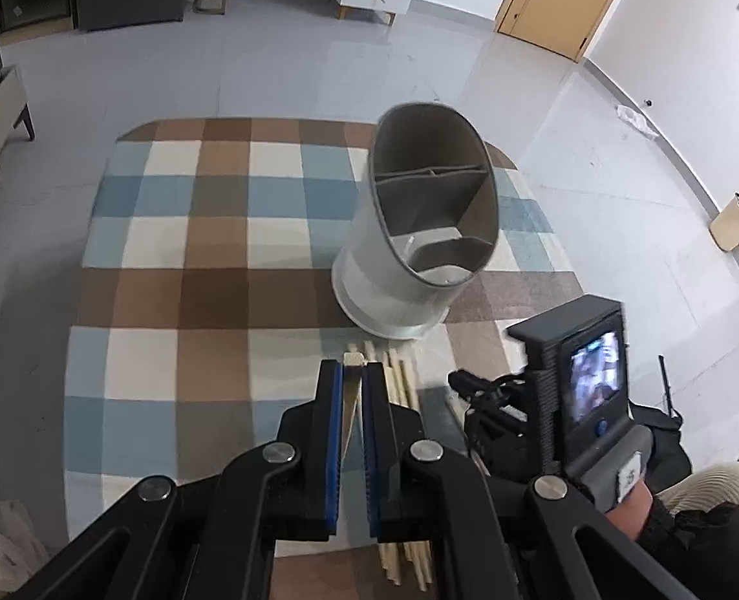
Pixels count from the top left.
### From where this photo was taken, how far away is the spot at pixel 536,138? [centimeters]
140 cm

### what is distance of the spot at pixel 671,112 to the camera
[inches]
75 in

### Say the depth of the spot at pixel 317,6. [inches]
62 in

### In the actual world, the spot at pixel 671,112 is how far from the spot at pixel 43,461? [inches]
133 in

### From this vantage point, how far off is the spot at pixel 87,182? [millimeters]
738 mm

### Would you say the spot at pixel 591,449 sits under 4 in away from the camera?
no

